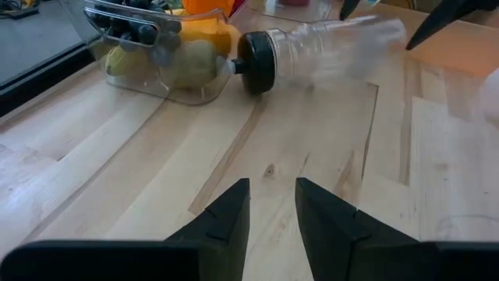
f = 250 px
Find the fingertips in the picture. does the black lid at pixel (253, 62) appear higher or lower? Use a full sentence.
The black lid at pixel (253, 62) is higher in the picture.
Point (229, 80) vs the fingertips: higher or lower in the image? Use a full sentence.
In the image, point (229, 80) appears higher than the fingertips.
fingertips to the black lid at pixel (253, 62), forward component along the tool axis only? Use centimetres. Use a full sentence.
Counting only the direction the gripper points, the black lid at pixel (253, 62) is ahead of the jaw tips by 17.9 centimetres.
